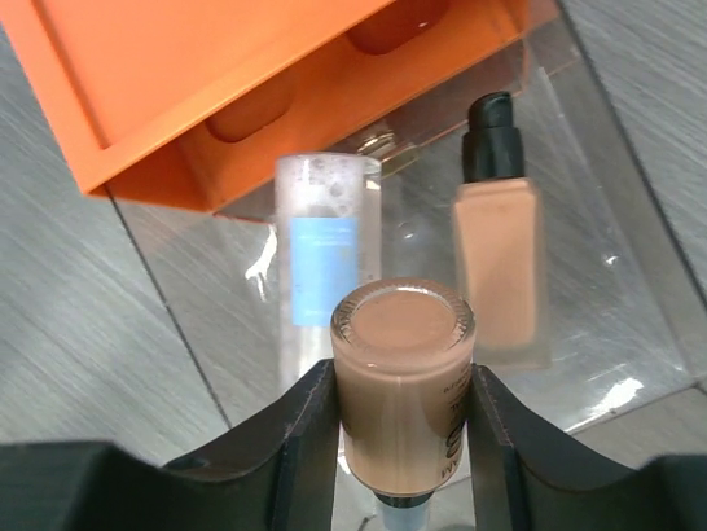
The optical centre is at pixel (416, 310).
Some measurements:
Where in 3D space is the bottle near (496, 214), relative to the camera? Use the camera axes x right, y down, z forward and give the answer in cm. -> (2.8, -3.4, 17.9)
